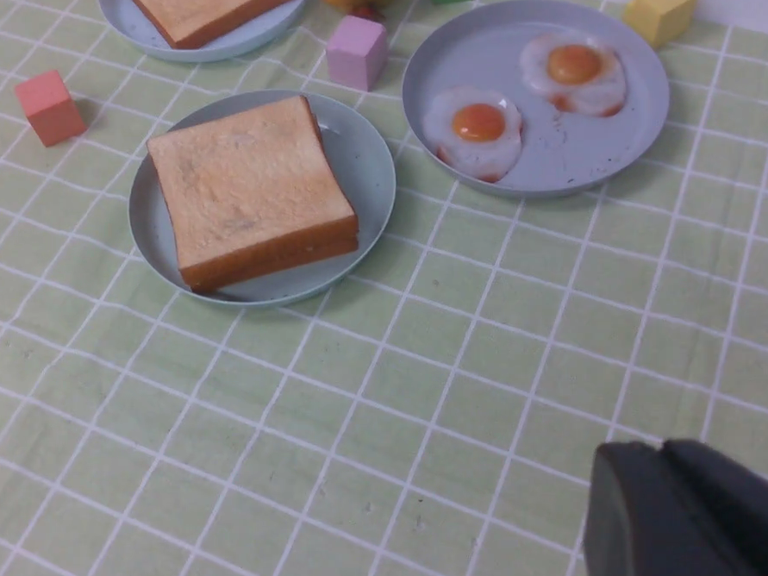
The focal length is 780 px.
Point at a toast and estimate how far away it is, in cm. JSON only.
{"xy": [262, 215], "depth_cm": 50.5}
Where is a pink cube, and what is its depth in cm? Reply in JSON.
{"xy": [358, 42], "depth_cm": 58.3}
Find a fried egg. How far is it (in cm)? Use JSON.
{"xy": [472, 127], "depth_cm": 56.1}
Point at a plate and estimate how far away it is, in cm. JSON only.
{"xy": [358, 153], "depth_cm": 57.0}
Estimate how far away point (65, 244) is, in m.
0.567
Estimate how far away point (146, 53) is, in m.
0.655
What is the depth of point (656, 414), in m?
0.449
